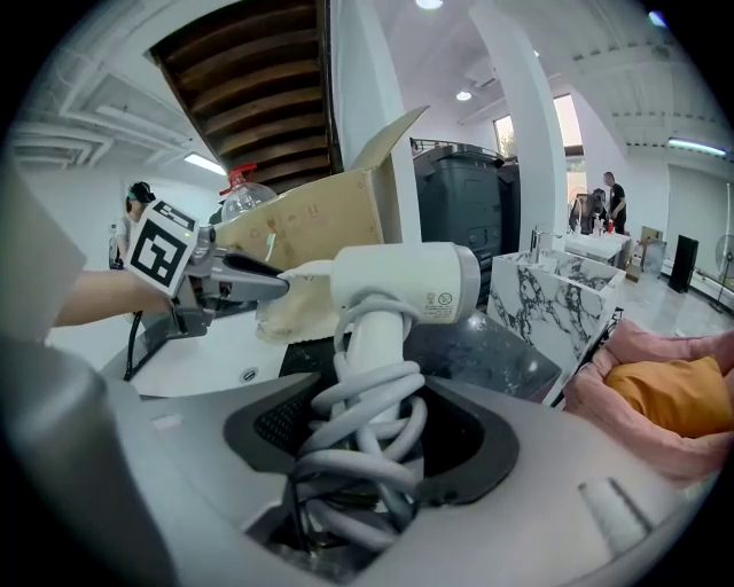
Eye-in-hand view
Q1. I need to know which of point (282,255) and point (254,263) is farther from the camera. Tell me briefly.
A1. I'd go with point (282,255).

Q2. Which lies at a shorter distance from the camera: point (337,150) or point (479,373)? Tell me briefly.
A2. Point (479,373) is nearer the lens.

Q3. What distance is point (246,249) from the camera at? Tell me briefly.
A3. About 44 centimetres from the camera.

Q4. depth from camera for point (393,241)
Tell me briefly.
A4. Maybe 83 centimetres.

